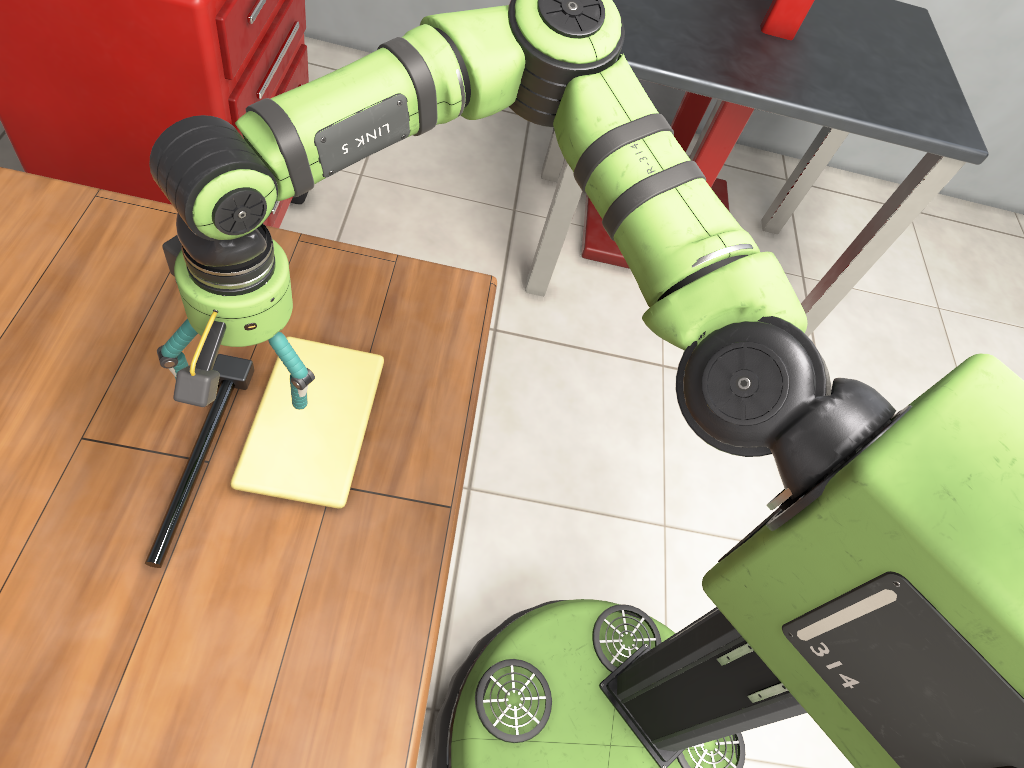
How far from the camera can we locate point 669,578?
1.692 meters

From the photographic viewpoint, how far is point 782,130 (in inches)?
104.74

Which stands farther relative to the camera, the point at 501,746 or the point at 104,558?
the point at 501,746

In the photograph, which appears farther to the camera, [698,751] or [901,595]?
[698,751]

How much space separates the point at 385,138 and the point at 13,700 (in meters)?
0.562

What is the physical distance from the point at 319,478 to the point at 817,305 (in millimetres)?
1683

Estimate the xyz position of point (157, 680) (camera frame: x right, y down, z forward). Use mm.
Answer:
(-315, 263, 626)

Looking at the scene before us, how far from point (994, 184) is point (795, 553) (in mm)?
2984

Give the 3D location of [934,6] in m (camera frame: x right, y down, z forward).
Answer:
(1.345, -1.202, 2.242)

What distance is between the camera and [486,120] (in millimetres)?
2506

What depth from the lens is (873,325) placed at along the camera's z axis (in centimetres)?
231.7

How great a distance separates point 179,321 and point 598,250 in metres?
1.548

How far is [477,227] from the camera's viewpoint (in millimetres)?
2208

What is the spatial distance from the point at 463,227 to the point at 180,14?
1113mm

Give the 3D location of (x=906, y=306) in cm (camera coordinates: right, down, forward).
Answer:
(134.4, -26.4, 240.1)

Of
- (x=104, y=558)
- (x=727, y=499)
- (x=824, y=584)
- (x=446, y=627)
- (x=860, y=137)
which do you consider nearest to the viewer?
(x=824, y=584)

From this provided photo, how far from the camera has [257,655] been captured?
2.140ft

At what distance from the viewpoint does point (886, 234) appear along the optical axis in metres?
1.767

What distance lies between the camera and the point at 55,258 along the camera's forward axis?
84.4 cm

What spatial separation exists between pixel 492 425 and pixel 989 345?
176.4cm

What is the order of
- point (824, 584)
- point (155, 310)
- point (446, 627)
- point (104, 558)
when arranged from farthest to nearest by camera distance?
1. point (446, 627)
2. point (155, 310)
3. point (104, 558)
4. point (824, 584)

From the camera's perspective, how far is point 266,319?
551 mm

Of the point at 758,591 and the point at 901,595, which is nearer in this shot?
the point at 901,595
